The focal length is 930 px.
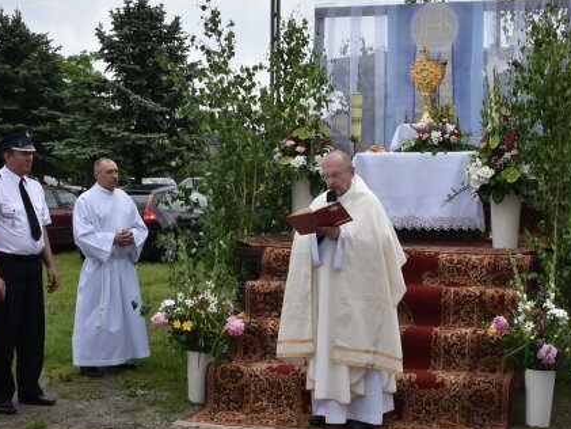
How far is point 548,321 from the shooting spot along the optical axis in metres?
6.61

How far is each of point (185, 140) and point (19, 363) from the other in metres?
2.40

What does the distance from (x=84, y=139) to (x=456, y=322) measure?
60.0 ft

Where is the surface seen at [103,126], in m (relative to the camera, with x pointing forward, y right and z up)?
(23.90, -4.61, 2.22)

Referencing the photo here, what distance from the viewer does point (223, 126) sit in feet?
27.2

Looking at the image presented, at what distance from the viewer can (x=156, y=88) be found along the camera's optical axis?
24.5 meters

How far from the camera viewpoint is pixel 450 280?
7.71m

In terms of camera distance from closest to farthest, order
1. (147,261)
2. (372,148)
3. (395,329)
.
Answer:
(395,329), (372,148), (147,261)

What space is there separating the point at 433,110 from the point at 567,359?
4145 millimetres

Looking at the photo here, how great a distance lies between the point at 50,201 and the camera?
19337 mm

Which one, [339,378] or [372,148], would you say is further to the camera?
[372,148]

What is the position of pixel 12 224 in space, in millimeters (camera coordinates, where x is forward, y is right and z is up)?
(7041, -2034, -77)

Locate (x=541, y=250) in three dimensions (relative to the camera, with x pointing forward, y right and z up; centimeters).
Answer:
(759, 210, -29)

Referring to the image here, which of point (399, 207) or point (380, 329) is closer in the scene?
point (380, 329)

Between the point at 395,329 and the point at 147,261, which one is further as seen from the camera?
the point at 147,261

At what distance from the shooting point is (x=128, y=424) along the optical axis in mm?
6857

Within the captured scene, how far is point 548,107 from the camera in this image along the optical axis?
7.84m

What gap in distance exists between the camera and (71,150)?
24.0 m

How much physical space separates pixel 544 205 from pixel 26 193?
4252 mm

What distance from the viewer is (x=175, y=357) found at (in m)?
9.19

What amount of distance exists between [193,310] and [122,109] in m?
17.5

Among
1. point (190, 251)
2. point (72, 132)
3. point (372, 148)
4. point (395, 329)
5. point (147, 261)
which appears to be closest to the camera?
point (395, 329)

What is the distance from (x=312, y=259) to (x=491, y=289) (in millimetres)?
1673
